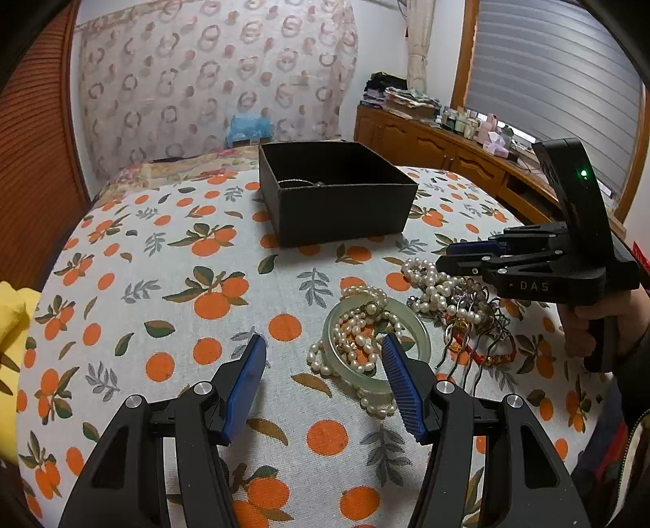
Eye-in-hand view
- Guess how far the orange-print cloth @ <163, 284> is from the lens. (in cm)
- Roughly 16.8 centimetres
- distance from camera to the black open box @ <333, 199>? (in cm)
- Roughly 18.9 centimetres
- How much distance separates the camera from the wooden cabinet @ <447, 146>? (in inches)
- Roughly 49.4 inches
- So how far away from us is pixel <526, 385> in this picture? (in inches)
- Roughly 5.2 inches
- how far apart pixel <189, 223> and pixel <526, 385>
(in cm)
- Roughly 33.9 centimetres
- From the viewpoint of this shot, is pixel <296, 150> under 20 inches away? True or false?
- True
